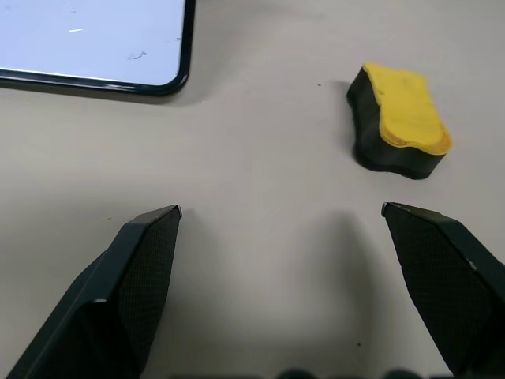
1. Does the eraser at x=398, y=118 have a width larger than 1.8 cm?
yep
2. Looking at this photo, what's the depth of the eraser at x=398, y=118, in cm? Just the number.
13.0
